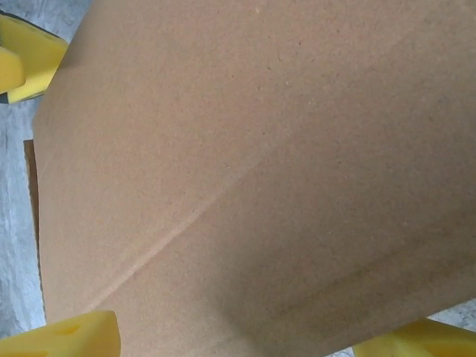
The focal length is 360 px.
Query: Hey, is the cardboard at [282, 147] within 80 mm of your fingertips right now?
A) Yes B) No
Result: A)
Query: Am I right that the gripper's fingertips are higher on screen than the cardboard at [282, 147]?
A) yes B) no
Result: B)
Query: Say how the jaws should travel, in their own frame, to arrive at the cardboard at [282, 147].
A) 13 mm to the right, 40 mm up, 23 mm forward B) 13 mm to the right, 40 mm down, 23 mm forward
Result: A)
